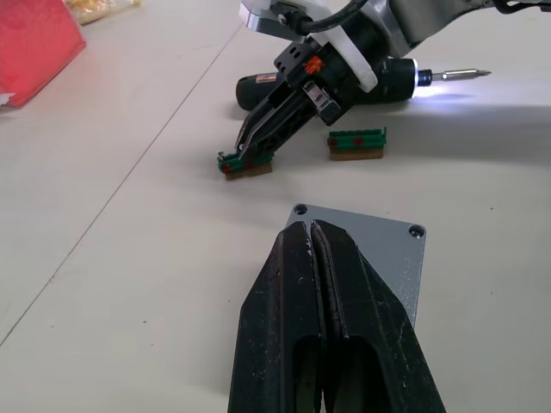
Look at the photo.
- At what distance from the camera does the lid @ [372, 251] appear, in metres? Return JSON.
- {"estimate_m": 0.158}
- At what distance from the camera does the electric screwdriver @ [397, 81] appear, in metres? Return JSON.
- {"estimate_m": 0.295}
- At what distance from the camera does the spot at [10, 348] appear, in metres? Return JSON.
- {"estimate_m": 0.225}
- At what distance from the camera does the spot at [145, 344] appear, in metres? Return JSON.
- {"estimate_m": 0.208}
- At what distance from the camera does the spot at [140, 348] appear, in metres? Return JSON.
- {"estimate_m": 0.207}
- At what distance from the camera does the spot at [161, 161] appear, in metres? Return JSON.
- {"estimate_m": 0.319}
